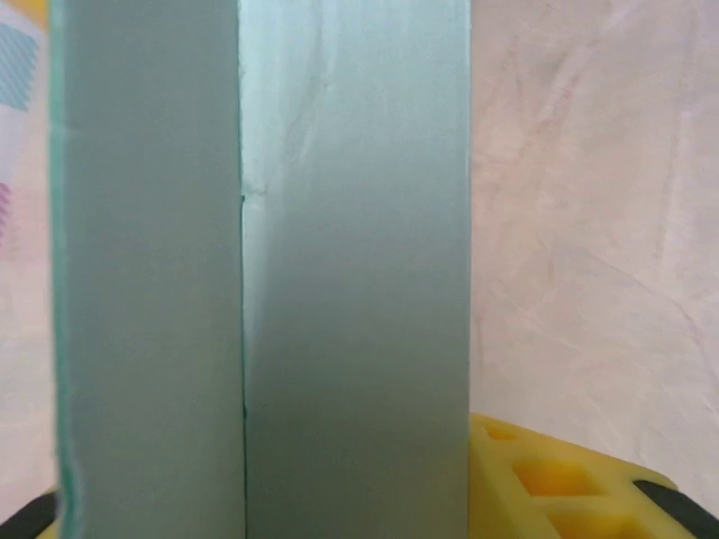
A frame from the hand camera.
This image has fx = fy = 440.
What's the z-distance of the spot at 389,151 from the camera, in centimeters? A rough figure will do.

The spot at 389,151 sits about 7 centimetres away.

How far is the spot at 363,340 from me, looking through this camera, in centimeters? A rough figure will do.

Approximately 7 centimetres.

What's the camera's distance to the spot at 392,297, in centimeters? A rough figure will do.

The depth is 7 centimetres.

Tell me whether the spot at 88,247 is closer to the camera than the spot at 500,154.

Yes.

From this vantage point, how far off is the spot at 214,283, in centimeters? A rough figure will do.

Around 6 centimetres.

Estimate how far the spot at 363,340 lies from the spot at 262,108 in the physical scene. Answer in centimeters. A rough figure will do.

Roughly 4 centimetres in a straight line.

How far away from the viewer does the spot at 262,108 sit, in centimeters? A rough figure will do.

It's 7 centimetres away.

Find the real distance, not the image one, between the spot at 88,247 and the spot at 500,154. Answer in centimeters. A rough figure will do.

I'd say 19 centimetres.

